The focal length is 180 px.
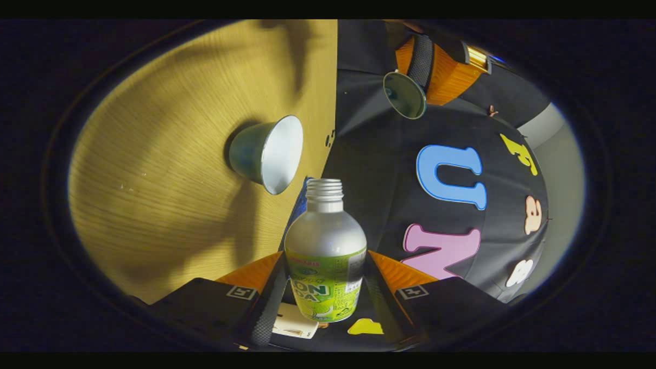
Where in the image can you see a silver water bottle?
(325, 235)

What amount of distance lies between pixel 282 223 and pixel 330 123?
0.40 meters

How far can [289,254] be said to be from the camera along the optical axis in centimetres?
11.9

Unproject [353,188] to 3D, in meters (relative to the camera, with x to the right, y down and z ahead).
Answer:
(0.086, 0.017, 0.587)

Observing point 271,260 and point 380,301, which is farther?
point 271,260

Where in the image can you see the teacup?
(267, 153)

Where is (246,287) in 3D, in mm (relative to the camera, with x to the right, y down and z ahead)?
(-49, 70, 80)

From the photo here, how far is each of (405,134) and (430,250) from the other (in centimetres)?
45.6

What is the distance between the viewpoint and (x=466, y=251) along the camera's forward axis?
39.8 centimetres

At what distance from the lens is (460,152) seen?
489mm

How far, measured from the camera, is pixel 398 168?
0.57 m

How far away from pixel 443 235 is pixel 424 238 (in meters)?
0.07

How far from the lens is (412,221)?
0.49 m

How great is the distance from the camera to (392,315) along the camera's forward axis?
0.06 m

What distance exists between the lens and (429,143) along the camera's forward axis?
1.758 ft

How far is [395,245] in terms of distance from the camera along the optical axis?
18.74 inches

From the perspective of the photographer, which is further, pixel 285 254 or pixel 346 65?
pixel 346 65

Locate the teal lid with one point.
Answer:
(405, 96)

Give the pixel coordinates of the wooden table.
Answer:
(183, 153)

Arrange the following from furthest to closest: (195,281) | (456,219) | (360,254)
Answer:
(456,219) > (360,254) > (195,281)

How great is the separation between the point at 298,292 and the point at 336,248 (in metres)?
0.07
